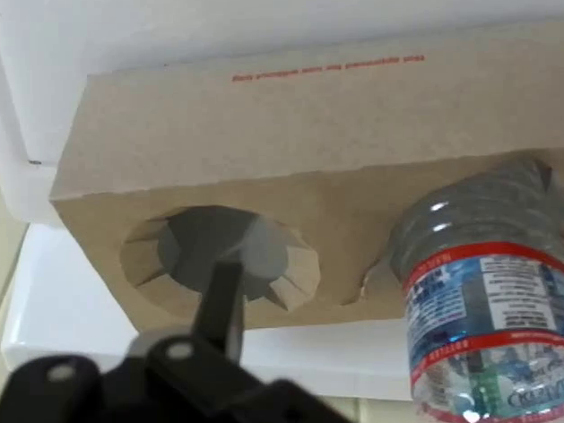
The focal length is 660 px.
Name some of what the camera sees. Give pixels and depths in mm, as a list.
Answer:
- brown cardboard bottle holder [342, 121]: 249 mm
- plastic bottle [494, 306]: 213 mm

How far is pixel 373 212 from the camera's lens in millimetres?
249

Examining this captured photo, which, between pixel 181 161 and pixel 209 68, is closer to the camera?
pixel 181 161

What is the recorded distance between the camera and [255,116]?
25.5 cm

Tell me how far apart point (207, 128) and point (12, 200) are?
170mm

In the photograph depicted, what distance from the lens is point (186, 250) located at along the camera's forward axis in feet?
0.952

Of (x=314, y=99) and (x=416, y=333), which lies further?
(x=314, y=99)

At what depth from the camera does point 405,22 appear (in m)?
0.274

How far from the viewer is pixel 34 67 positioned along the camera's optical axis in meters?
0.299

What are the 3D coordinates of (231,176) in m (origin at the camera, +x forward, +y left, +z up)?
(0.238, 0.018, 0.013)

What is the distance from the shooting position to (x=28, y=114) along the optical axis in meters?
0.321

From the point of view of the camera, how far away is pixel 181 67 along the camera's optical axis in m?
0.285

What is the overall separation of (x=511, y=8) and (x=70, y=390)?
0.775 feet

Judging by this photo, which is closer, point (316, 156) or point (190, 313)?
point (316, 156)

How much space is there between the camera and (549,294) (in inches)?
8.57

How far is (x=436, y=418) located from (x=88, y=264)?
0.247 metres

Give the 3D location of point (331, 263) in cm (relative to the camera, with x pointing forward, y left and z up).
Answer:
(27.1, -2.0, -2.2)
